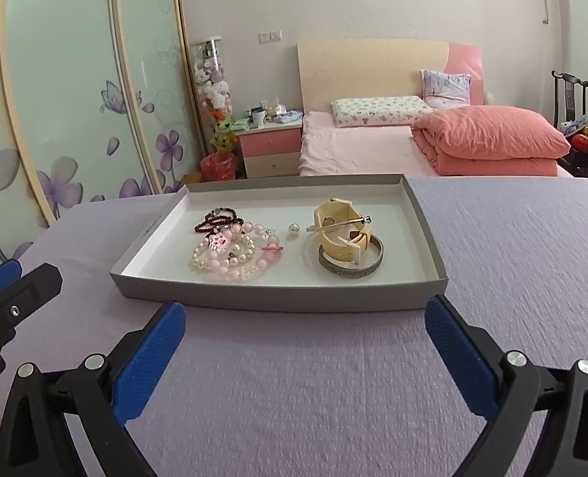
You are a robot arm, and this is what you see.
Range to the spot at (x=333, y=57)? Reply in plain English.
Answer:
Approximately 1.79 m.
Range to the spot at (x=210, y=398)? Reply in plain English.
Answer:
Approximately 0.18 m.
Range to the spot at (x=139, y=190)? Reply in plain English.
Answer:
Approximately 1.47 m.
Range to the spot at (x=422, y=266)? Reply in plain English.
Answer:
Approximately 0.26 m.
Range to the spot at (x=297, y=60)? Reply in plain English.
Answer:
Approximately 1.87 m.
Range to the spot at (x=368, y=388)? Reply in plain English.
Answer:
Approximately 0.18 m.
